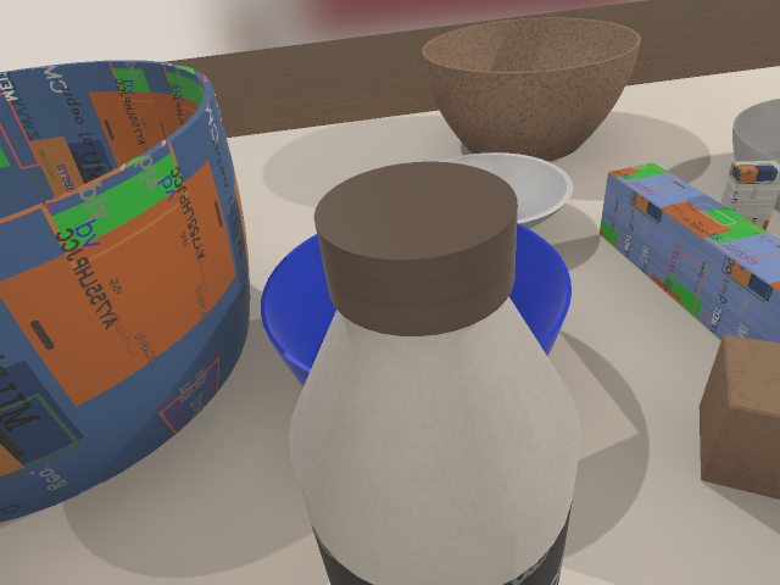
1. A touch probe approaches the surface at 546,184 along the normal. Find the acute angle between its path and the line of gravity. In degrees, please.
46 degrees
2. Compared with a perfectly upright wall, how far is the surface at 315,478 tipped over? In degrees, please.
27 degrees
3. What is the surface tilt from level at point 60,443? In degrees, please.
81 degrees
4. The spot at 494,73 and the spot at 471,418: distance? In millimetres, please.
344 millimeters
